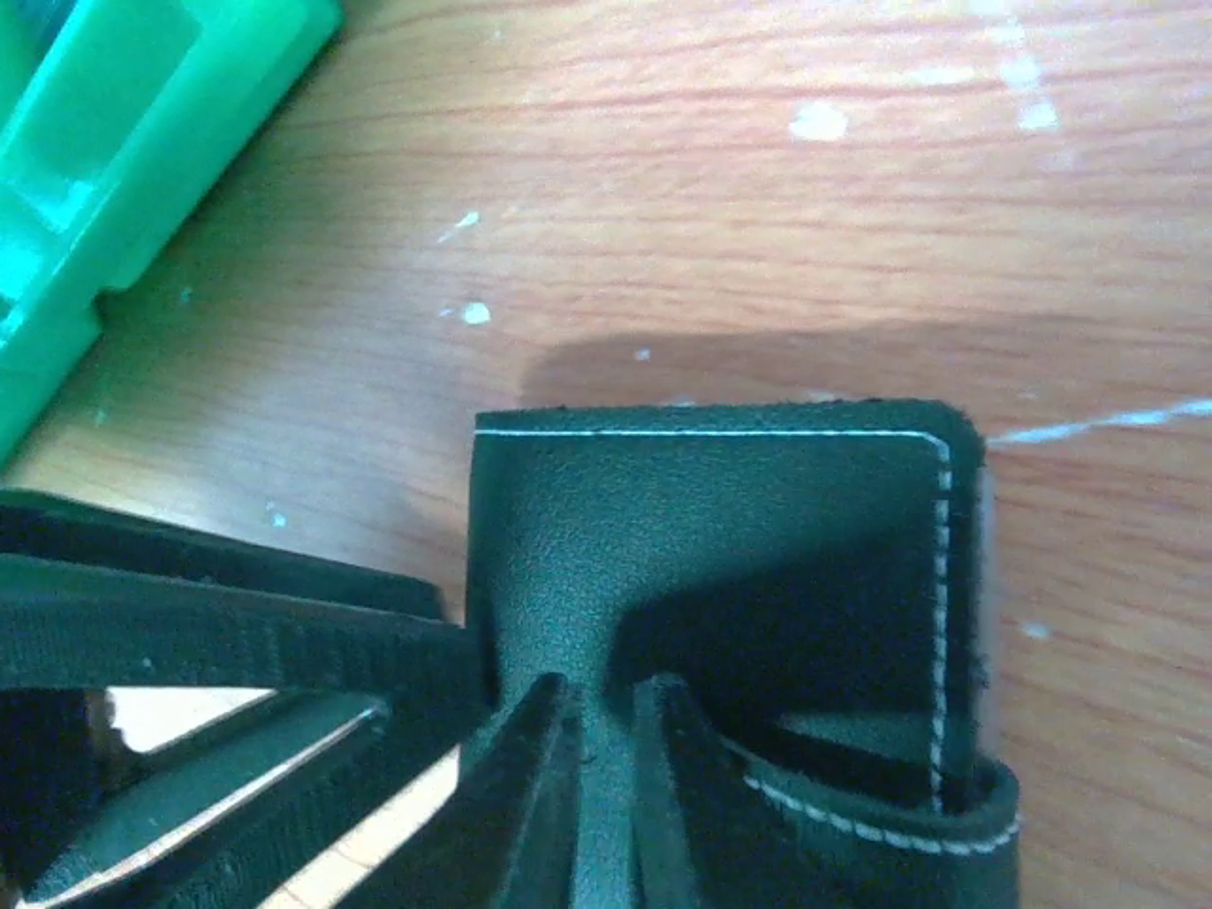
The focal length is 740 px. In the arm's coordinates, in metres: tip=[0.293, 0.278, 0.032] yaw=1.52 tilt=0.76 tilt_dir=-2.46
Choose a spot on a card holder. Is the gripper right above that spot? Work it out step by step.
Card holder: pixel (701, 531)
Where the gripper would land: (616, 703)
Gap right in the picture ≈ 0.012 m
Gap up in the picture ≈ 0.023 m
Picture right, in the arm's axes = (cos(yaw), sin(yaw)) = (cos(1.52), sin(1.52)) = (0.051, 0.999)
Picture up, in the arm's axes = (-sin(yaw), cos(yaw)) = (-0.999, 0.051)
Move = gap right · picture right + gap up · picture up = 0.012 · (0.051, 0.999) + 0.023 · (-0.999, 0.051) = (-0.022, 0.013) m
Goal = tip + move = (0.293, 0.278) + (-0.022, 0.013) = (0.271, 0.291) m
Distance to move = √((-0.022)² + 0.013²) = 0.026 m
Lined up (within 0.02 m)? 0.026 ≥ 0.02, so no
